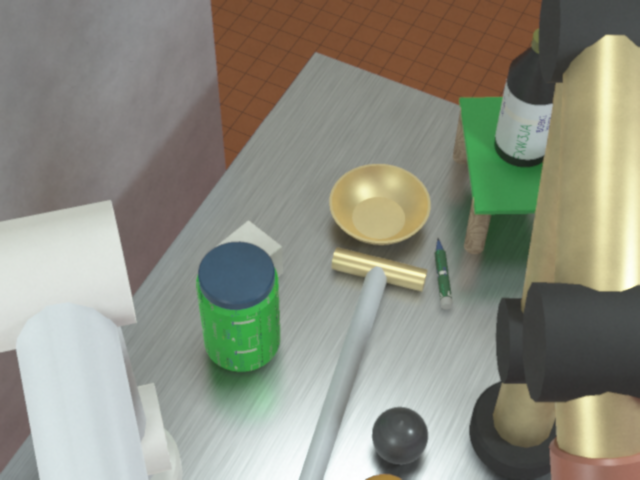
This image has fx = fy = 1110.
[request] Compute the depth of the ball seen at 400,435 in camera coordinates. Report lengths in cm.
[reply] 113
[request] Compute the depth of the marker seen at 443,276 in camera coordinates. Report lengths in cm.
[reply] 130
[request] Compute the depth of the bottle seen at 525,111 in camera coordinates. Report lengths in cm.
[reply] 123
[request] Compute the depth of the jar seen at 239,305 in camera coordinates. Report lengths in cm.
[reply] 113
